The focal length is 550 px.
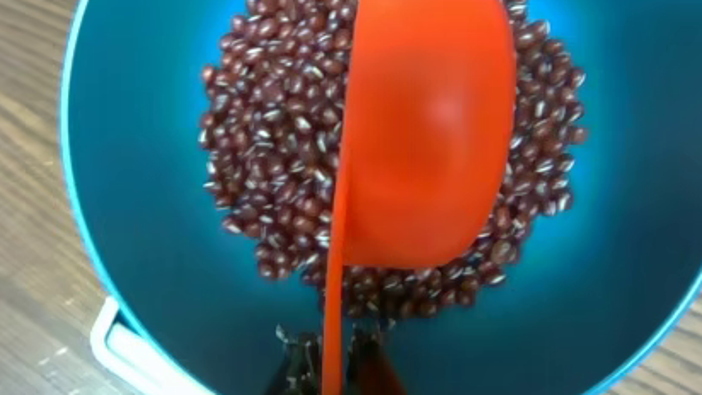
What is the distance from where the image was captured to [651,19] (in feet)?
0.46

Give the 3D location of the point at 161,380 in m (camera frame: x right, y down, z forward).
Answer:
(-0.080, 0.076, 0.236)

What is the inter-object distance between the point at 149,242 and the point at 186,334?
1.17 inches

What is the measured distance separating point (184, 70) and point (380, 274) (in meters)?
0.09

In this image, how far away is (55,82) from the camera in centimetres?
25.3

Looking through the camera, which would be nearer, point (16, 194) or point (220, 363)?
point (220, 363)

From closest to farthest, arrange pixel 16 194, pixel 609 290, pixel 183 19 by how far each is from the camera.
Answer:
pixel 609 290, pixel 183 19, pixel 16 194

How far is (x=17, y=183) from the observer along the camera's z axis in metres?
0.26

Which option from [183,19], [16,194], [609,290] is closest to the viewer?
[609,290]

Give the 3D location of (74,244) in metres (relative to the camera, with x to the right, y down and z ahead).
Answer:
(-0.128, 0.021, 0.255)

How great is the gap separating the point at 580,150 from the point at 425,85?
0.10 metres

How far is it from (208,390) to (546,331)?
0.09 meters

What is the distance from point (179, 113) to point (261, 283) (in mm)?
63

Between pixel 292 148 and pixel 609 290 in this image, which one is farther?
pixel 292 148

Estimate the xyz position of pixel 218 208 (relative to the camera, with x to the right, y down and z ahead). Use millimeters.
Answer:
(-45, 4, 191)

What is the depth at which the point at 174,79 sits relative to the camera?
0.18 metres

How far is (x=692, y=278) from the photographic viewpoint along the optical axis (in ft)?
0.41

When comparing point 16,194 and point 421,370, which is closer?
point 421,370

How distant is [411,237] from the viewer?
114 millimetres

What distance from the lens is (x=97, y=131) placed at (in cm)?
15.2

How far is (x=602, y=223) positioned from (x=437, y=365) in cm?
6.4

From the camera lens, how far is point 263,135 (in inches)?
7.11

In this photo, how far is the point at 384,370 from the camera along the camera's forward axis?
0.08m
